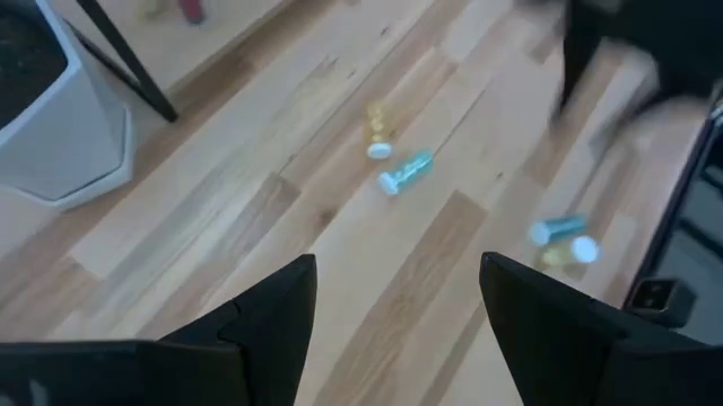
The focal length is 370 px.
[request] How far would I have to move to get from the surface at 586,268 to the surface at 357,215 in a straight line (centimeters)? Answer in a sentence.
[reply] The distance of the surface at 586,268 from the surface at 357,215 is about 27.3 centimetres.
[request] How far is the surface at 685,74 from me, looking through this camera (centimeters)? Answer in a sentence.
[reply] Looking through the camera, the surface at 685,74 is about 21.4 centimetres away.
[request] what depth is the surface at 582,325 at
I need it in centimeters. Answer in a sentence.
[reply] Along the camera's viewing axis, the surface at 582,325 is 6.3 centimetres out.
